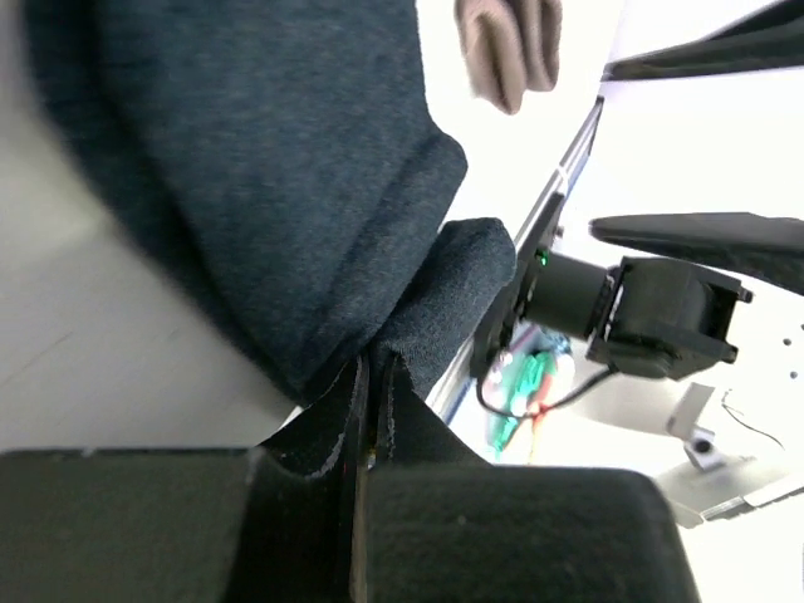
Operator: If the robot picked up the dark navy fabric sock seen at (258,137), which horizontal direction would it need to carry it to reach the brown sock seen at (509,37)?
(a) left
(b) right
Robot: b
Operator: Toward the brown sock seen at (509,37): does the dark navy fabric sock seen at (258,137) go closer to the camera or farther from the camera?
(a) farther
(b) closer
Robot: a
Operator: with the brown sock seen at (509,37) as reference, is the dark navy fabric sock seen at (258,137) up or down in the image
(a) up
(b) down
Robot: b
